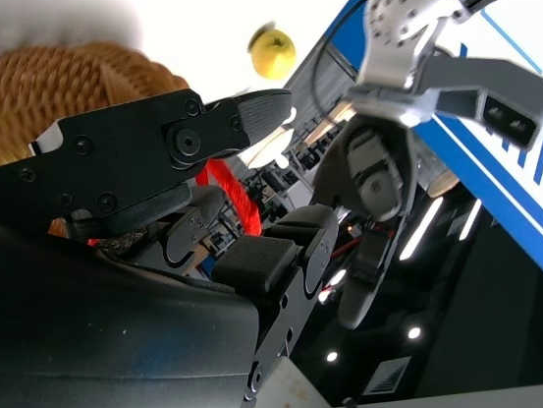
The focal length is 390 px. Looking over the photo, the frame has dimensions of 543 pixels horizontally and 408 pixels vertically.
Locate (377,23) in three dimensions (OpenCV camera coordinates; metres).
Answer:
(0.091, -0.156, 0.334)

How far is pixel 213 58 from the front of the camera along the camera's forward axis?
459 mm

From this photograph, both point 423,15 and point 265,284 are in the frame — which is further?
point 423,15

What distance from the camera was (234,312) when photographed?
0.080 meters

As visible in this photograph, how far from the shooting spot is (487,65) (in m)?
0.298

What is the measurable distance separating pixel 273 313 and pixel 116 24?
0.283m

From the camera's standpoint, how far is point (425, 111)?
1.090 feet

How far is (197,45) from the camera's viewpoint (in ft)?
1.350

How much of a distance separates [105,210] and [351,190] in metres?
0.293

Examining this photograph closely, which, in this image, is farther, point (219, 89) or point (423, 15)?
point (219, 89)

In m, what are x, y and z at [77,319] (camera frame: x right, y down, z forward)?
(-0.028, 0.017, 0.055)

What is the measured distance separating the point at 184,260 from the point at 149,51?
28.7cm

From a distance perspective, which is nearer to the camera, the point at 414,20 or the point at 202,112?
the point at 202,112

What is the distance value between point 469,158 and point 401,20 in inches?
42.87

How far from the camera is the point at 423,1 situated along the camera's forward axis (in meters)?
0.312

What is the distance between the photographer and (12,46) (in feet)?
0.783

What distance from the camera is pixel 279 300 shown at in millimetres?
105
